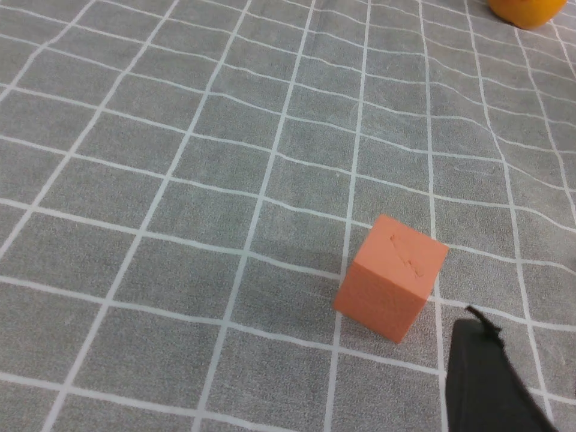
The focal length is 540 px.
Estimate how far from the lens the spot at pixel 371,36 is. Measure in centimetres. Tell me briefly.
Roughly 42.3 centimetres.
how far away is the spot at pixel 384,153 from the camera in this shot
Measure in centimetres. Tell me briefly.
33.1 centimetres from the camera.
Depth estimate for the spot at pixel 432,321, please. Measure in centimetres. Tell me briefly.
24.9 centimetres from the camera.
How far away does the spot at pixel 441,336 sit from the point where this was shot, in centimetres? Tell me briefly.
24.4 centimetres from the camera.
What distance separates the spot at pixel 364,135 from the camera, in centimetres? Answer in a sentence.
The camera is 34.0 centimetres from the spot at pixel 364,135.
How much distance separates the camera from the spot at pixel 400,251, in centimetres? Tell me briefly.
Approximately 22.8 centimetres.
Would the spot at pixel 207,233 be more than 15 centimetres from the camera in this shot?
yes
